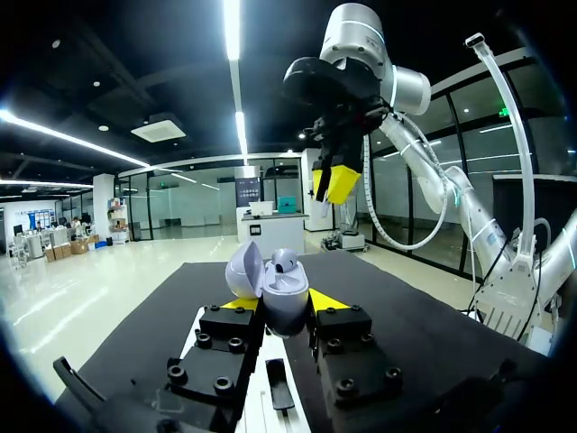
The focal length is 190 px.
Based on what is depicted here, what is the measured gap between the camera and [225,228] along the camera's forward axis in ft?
15.308

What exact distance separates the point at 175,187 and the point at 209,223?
1.445 meters

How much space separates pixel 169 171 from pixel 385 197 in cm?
535.5

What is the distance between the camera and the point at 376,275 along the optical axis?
0.489m

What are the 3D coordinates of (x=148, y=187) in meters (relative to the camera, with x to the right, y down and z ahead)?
(-4.124, -0.935, 4.296)

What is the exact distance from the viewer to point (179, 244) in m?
3.971

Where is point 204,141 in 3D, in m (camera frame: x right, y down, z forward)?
(-2.052, -1.849, 3.879)

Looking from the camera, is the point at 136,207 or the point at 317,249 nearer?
the point at 317,249

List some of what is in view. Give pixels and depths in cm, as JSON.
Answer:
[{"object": "case", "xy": [287, 302], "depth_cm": 9.3}]

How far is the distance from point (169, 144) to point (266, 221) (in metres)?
3.341

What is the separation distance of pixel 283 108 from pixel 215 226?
3.277 metres

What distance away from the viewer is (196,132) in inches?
132.87

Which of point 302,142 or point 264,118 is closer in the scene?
point 264,118

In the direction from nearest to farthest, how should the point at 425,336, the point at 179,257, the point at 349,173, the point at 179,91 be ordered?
the point at 349,173, the point at 425,336, the point at 179,91, the point at 179,257

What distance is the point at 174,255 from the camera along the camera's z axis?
9.782 ft

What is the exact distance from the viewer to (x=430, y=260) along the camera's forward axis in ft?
6.576

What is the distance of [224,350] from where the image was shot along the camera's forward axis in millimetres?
60

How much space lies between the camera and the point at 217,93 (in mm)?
2314
